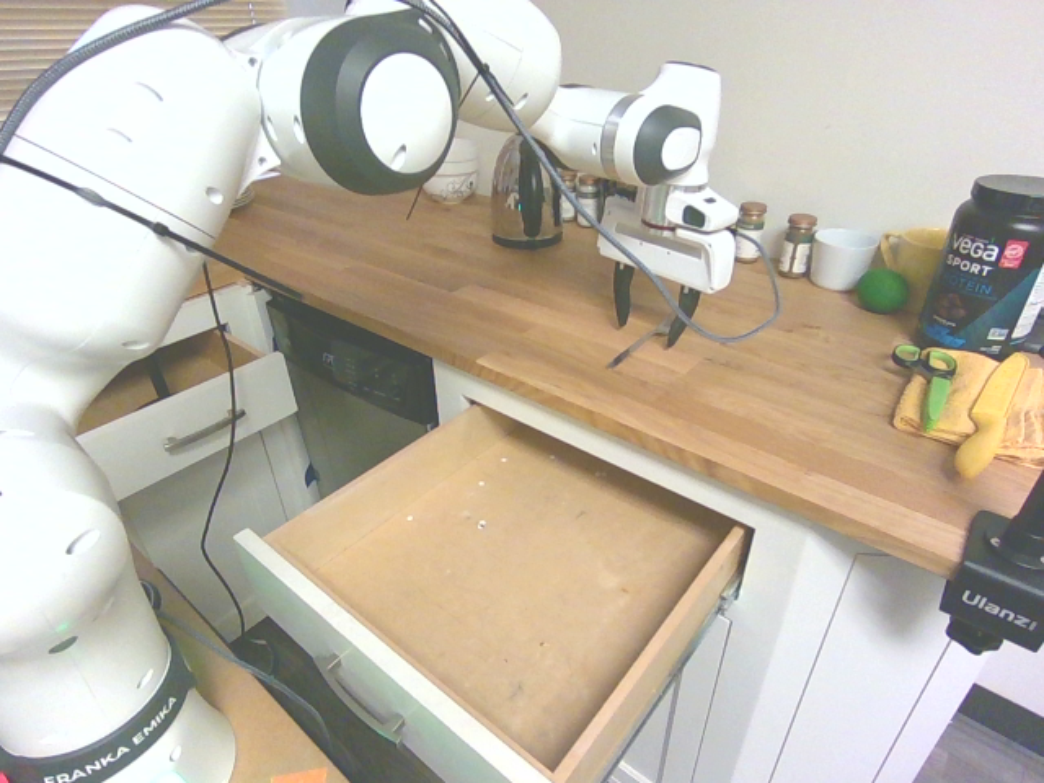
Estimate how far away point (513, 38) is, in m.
0.482
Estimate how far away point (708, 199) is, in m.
0.783
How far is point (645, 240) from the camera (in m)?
0.846
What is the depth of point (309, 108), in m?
0.374
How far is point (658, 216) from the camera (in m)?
0.790
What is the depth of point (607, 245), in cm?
89.4
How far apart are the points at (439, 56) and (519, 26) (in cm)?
12.6
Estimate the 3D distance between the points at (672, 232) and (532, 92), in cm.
34.4
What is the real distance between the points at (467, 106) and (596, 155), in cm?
24.2
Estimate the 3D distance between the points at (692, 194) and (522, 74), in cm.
34.2
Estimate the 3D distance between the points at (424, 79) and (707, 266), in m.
0.500
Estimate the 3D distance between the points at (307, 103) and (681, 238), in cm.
53.9
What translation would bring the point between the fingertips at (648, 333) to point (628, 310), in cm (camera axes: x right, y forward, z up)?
-2.6, 1.4, 3.5
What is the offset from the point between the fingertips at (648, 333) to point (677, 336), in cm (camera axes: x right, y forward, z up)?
3.2, -4.0, -0.8
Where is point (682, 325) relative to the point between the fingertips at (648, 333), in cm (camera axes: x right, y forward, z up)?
3.6, -5.0, 0.6
